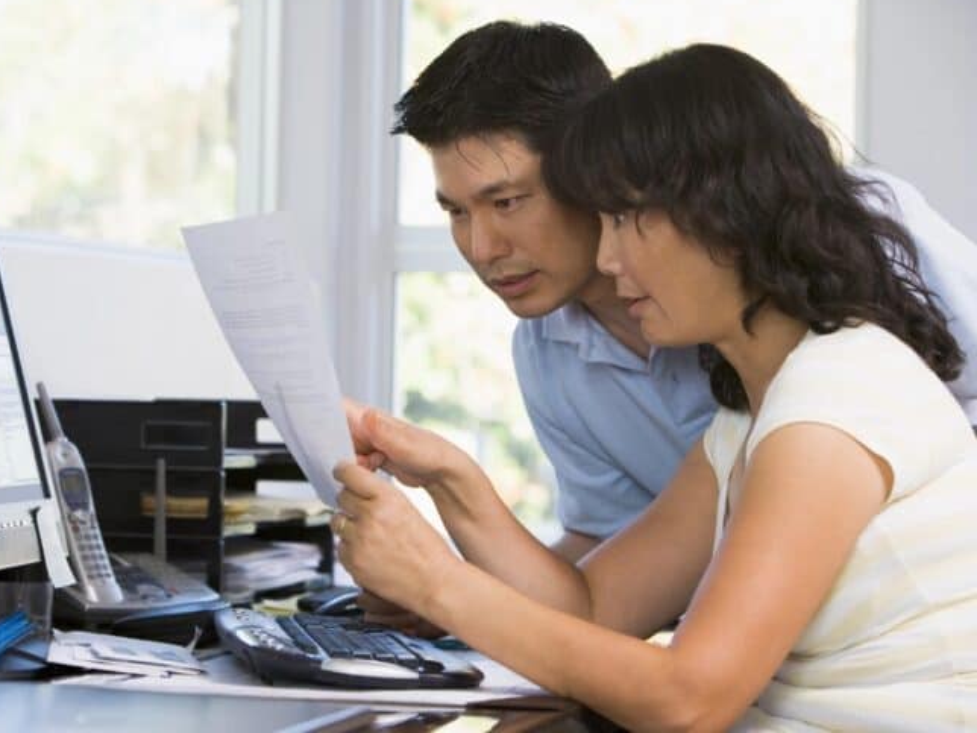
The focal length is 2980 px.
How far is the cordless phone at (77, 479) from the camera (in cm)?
284.0
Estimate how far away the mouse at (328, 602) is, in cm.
298.7
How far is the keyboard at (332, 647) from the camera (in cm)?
255.8
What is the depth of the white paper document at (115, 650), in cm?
258.5
